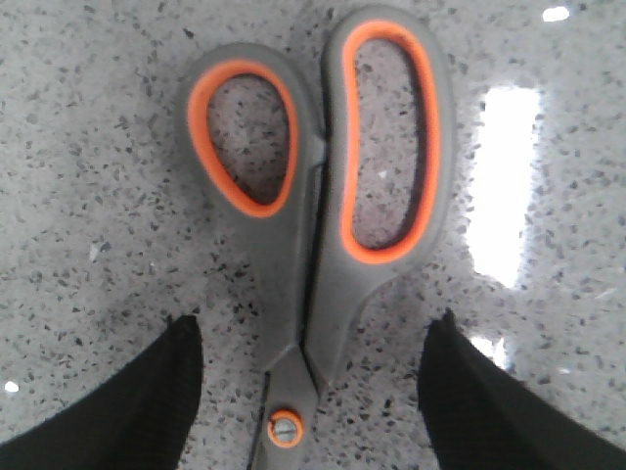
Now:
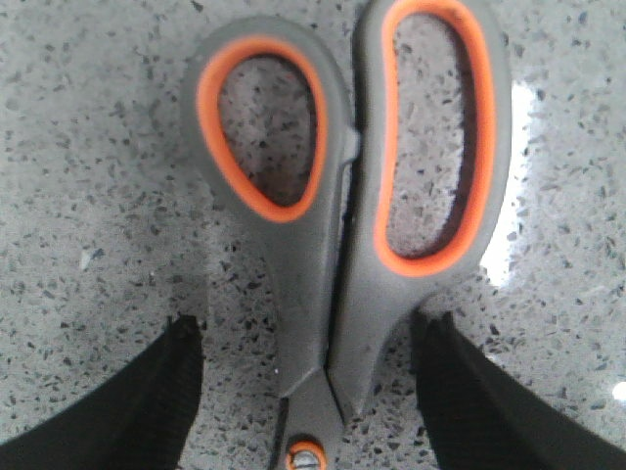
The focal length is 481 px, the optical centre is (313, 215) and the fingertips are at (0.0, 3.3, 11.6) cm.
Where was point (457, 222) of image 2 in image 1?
[413, 217]
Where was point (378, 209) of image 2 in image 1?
[343, 205]
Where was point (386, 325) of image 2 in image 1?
[352, 307]
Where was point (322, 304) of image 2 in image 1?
[296, 288]
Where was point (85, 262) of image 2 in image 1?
[94, 255]
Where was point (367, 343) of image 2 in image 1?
[336, 322]
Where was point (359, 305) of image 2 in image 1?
[328, 290]
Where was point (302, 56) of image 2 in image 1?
[276, 75]
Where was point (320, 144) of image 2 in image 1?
[293, 150]
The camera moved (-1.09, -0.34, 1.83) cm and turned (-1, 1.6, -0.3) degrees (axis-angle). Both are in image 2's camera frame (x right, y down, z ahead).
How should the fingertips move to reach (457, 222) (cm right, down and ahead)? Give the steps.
Same point in image 1: (413, 217)
Lens distortion: small
Without the rotation = (413, 217) rotated by (1, -1.6, 0.3) degrees = (399, 209)
Shift in x = 399 − 457 = -58 px
Pixels from centre = 399 − 313 = 86 px
Depth = (focal length × move right − pixels from centre × move ahead) ÷ shift = (481 × (-1.09) − 86 × 1.83) ÷ (-58) = (-524.29 − 157.38) ÷ (-58) = -681.67 ÷ (-58) = 11.8 cm
Right of the camera = (x − centre x) × depth ÷ focal length = (457 − 313) × 11.8 ÷ 481 = 3.5 cm
Down from the camera = (y − centre y) × depth ÷ focal length = (222 − 215) × 11.8 ÷ 481 = 0.2 cm
From the fingertips = (right, down, depth) − fingertips = (3.5, 0.2, 11.8) − (0.0, 3.3, 11.6) = (3.5, -3.1, 0.2) cm
Between the fingers? no
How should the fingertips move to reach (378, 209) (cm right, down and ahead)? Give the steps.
Same point in image 1: (343, 205)
Lens distortion: small
Without the rotation = (343, 205) rotated by (1, -1.6, 0.3) degrees = (330, 197)
Shift in x = 330 − 378 = -48 px
Pixels from centre = 330 − 313 = 17 px
Depth = (focal length × move right − pixels from centre × move ahead) ÷ shift = (481 × (-1.09) − 17 × 1.83) ÷ (-48) = (-524.29 − 31.11) ÷ (-48) = -555.4 ÷ (-48) = 11.6 cm
Right of the camera = (x − centre x) × depth ÷ focal length = (378 − 313) × 11.6 ÷ 481 = 1.6 cm
Down from the camera = (y − centre y) × depth ÷ focal length = (209 − 215) × 11.6 ÷ 481 = -0.1 cm
From the fingertips = (right, down, depth) − fingertips = (1.6, -0.1, 11.6) − (0.0, 3.3, 11.6) = (1.6, -3.4, 0.0) cm
Between the fingers? no
